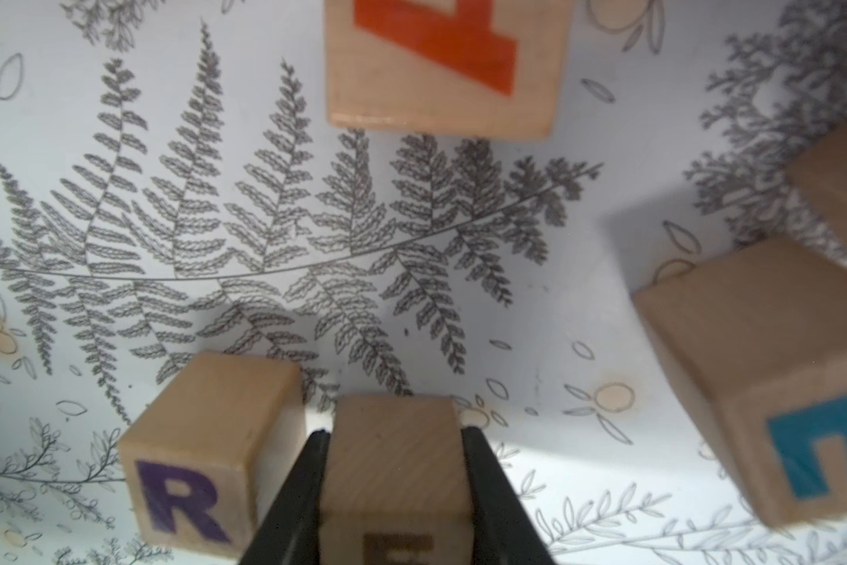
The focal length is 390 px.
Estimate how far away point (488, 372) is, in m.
0.097
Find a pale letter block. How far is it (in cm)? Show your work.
Location: (395, 474)
Opposite edges: (321, 485), (470, 485)
Size in pixels = 470 - 321 = 149 px
Actual size ≈ 2.8 cm
Depth = focal length · actual size / size in pixels = 390 · 2.8 / 149 = 7.3 cm
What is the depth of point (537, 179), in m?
0.081
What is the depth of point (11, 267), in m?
0.109
